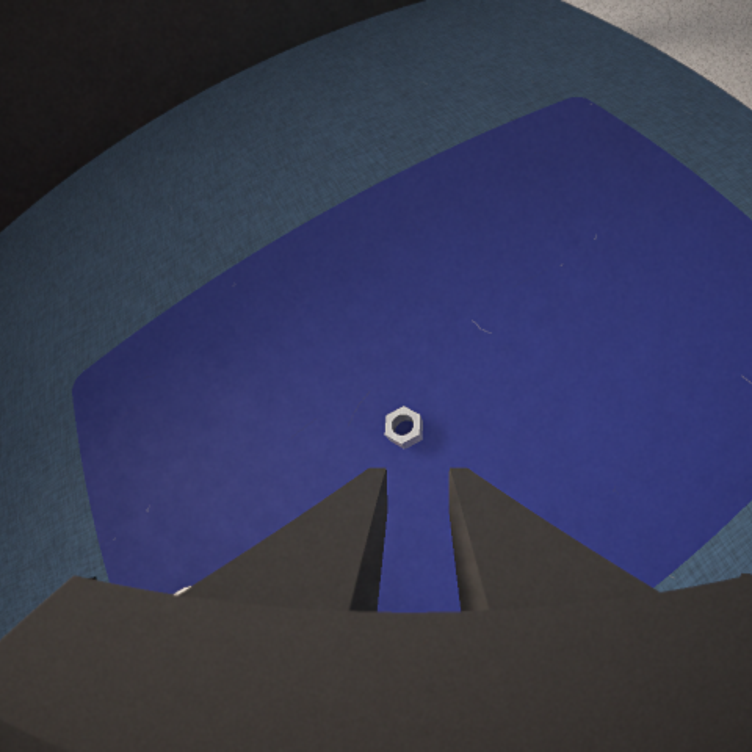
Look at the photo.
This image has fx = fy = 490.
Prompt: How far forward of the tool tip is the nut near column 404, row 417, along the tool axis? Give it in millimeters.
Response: 112 mm.

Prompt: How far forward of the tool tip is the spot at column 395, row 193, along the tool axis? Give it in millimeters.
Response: 227 mm.

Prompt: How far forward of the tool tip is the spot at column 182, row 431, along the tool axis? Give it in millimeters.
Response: 138 mm.

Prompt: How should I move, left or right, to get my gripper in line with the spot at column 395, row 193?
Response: Left.

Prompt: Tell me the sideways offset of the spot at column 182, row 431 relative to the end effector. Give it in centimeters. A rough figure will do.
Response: 16 cm left.

